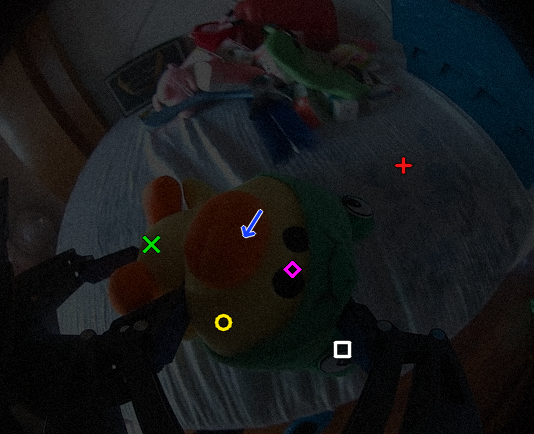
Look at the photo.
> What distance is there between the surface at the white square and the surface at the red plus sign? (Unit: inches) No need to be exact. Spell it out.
nine inches
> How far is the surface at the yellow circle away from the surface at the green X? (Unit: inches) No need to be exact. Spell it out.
three inches
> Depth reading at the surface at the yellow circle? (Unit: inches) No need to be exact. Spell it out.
three inches
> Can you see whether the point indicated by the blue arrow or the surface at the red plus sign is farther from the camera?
the surface at the red plus sign
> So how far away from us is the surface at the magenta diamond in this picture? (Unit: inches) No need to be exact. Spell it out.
three inches
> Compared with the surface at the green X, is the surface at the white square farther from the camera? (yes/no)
no
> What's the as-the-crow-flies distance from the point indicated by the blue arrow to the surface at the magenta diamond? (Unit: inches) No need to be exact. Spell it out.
one inch
